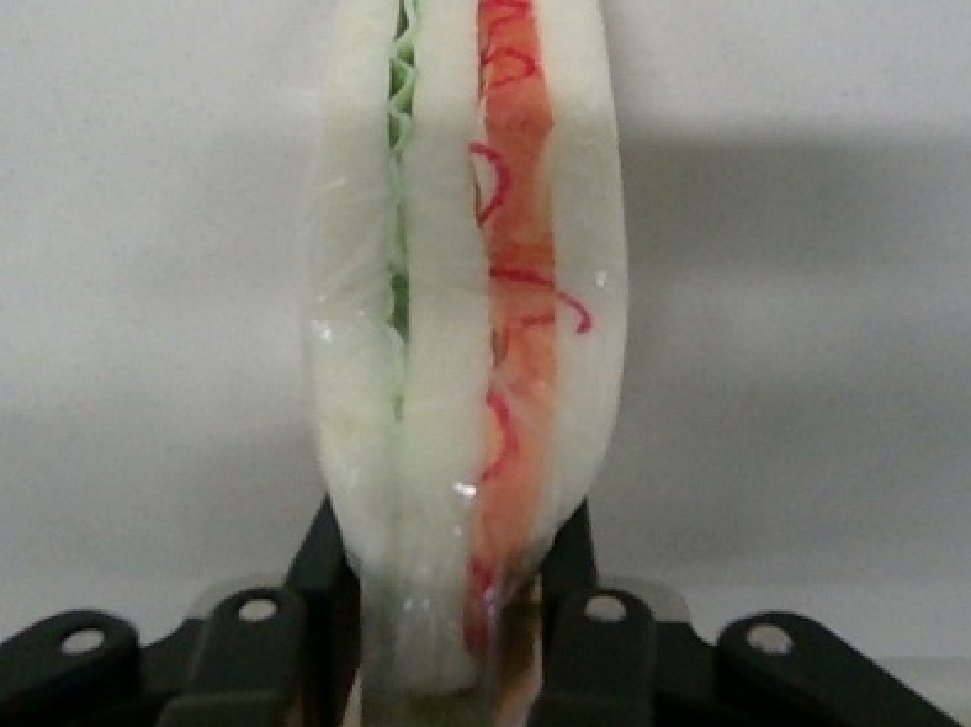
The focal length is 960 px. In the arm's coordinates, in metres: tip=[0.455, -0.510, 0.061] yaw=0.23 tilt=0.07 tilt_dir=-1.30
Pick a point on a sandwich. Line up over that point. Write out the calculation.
Sandwich: pixel (467, 338)
Going straight down, the gripper lands at: (460, 533)
Offset right in the picture ≈ 0.003 m
Offset up in the picture ≈ 0.042 m
Picture right, in the arm's axes = (cos(yaw), sin(yaw)) = (cos(0.23), sin(0.23)) = (0.974, 0.228)
Picture up, in the arm's axes = (-sin(yaw), cos(yaw)) = (-0.228, 0.974)
Move = offset right * picture right + offset up * picture up = 0.003 * (0.974, 0.228) + 0.042 * (-0.228, 0.974) = (-0.007, 0.042) m
New position = tip + move = (0.455, -0.510) + (-0.007, 0.042) = (0.448, -0.468) m
Distance to move = sqrt((-0.007)^2 + 0.042^2) = 0.043 m
Lined up before moving (within 0.02 m)? 0.043 >= 0.02, so no
